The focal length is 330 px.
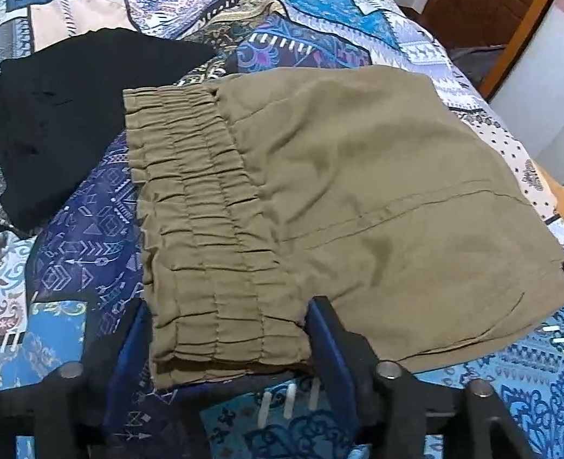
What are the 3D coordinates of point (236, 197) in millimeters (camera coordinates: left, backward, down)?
(18, -129, -13)

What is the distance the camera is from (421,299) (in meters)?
0.122

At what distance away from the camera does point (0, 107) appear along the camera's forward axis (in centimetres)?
25.8

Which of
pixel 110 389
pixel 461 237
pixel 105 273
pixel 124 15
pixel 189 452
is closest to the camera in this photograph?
pixel 110 389

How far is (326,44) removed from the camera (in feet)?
1.036

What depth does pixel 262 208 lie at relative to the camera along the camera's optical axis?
13.0 centimetres

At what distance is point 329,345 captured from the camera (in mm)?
88

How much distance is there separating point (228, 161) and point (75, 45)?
15.36 inches

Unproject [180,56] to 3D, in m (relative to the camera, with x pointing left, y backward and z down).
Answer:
(0.106, -0.319, -0.192)

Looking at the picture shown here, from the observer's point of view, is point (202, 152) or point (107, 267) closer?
point (202, 152)

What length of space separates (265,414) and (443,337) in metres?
0.074

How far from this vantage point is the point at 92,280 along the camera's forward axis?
16.3cm

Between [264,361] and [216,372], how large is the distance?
0.019 meters

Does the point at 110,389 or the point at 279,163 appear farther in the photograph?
the point at 279,163

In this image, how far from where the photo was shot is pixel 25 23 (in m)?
0.311

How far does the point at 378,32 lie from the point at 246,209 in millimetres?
504

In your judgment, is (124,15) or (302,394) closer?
(302,394)

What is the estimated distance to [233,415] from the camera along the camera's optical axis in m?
0.109

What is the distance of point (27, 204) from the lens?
0.217m

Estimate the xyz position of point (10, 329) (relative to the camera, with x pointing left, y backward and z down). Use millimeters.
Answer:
(178, -160, 70)

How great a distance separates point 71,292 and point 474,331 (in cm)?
20.1

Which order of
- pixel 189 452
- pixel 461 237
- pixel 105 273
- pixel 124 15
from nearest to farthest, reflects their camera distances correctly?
pixel 189 452, pixel 461 237, pixel 105 273, pixel 124 15

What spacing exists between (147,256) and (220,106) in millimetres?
96
